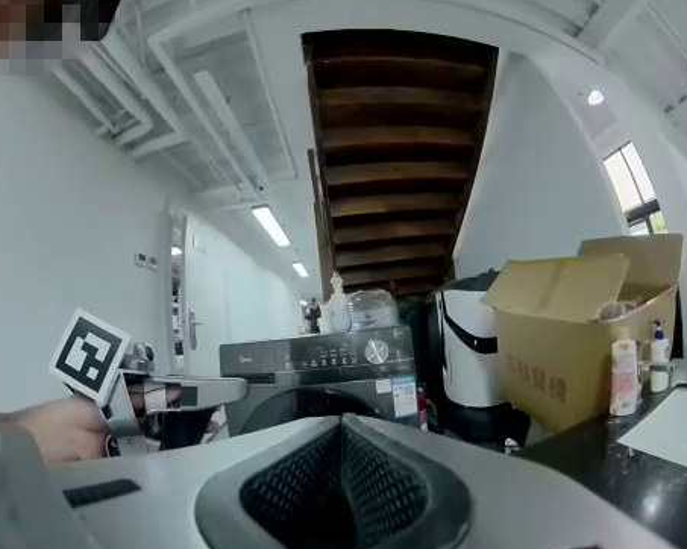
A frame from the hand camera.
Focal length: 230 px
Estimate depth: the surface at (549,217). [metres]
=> approx. 1.14 meters
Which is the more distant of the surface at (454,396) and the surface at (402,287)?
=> the surface at (402,287)
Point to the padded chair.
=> padded chair not found
